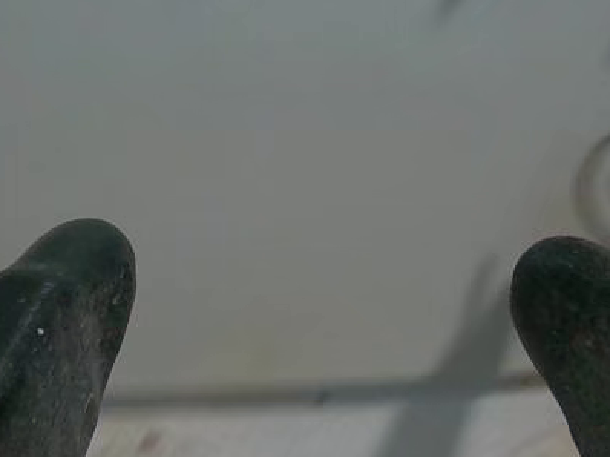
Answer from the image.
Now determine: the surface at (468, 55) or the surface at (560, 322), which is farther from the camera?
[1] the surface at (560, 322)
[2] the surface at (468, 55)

2

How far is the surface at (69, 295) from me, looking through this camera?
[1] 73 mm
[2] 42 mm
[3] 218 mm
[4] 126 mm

1

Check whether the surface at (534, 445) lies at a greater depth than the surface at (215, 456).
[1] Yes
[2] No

1

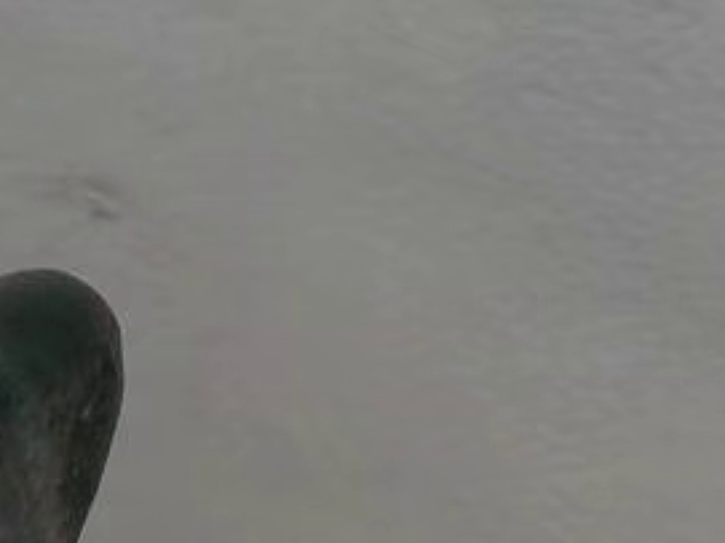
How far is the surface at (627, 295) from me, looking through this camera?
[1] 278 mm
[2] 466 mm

1

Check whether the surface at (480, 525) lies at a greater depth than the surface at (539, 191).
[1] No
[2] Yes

2

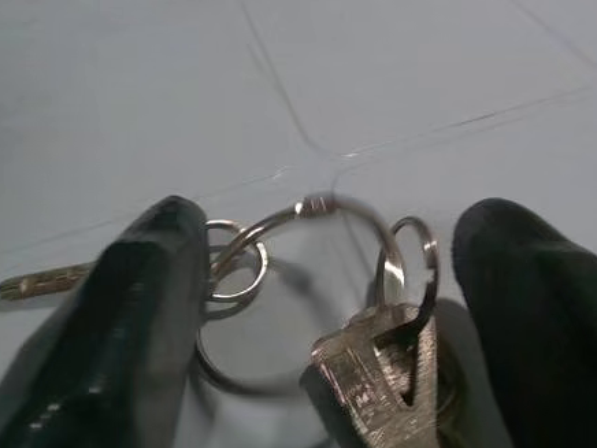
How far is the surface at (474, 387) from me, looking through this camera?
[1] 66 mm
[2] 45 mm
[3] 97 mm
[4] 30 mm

3

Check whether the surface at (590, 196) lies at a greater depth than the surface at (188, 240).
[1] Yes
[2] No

1

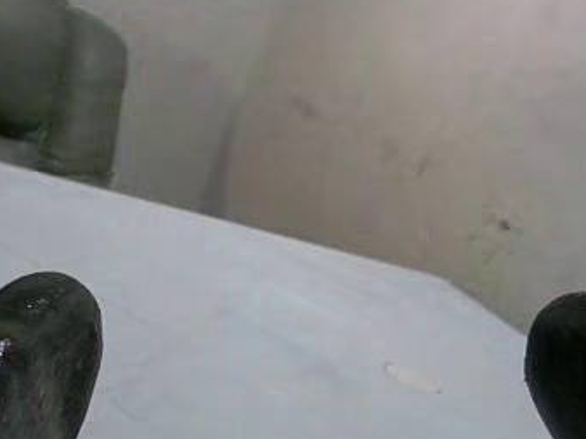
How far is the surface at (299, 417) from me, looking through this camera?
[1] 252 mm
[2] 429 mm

2

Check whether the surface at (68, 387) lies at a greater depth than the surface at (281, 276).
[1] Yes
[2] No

2

